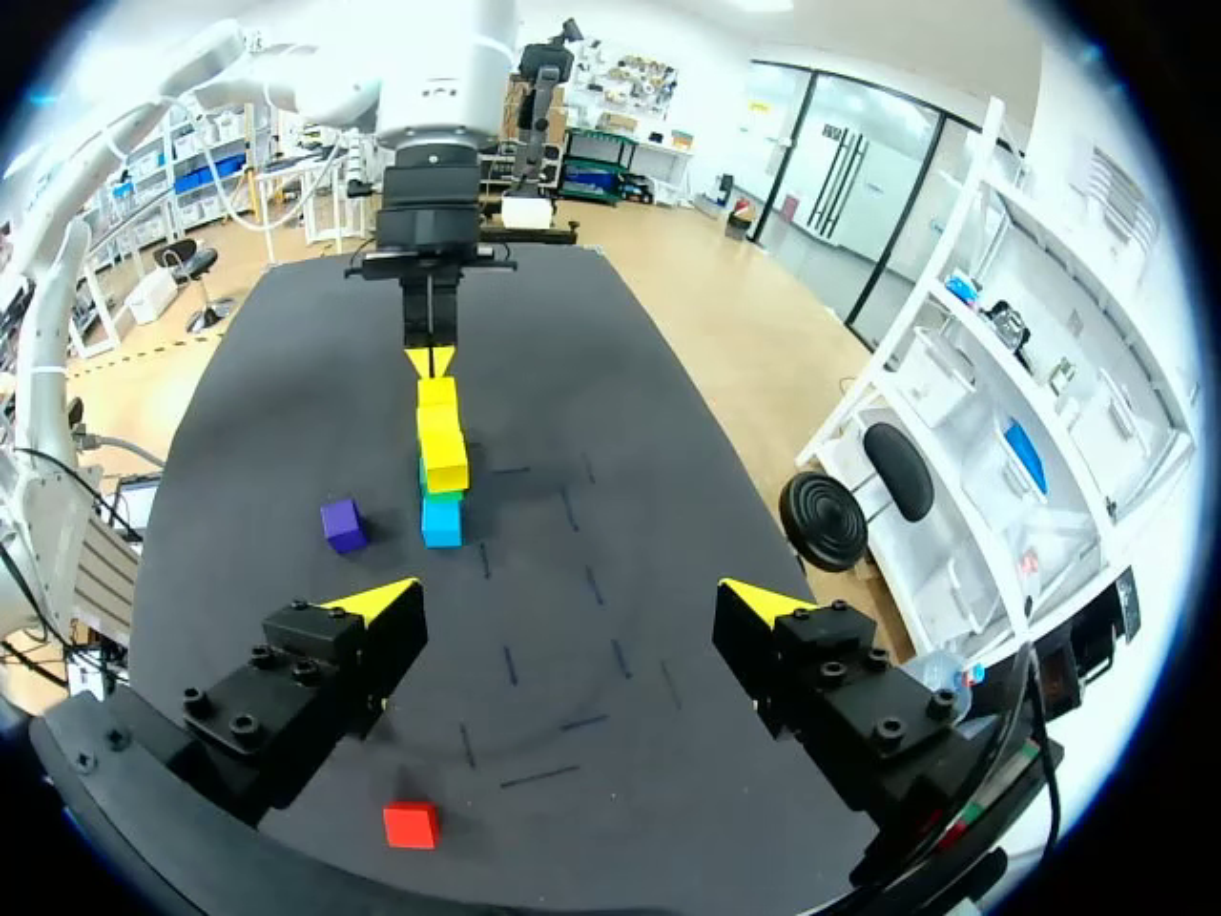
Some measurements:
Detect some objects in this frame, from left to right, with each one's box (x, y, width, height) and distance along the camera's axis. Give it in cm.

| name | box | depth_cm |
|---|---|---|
| purple cube | [321, 498, 47, 55] | 27.1 |
| yellow block | [404, 345, 52, 33] | 31.1 |
| yellow block | [418, 376, 40, 32] | 30.6 |
| yellow block | [418, 405, 42, 34] | 28.6 |
| yellow block | [420, 429, 49, 65] | 26.8 |
| blue cube | [422, 496, 40, 52] | 29.9 |
| black office chair | [780, 424, 155, 148] | 95.3 |

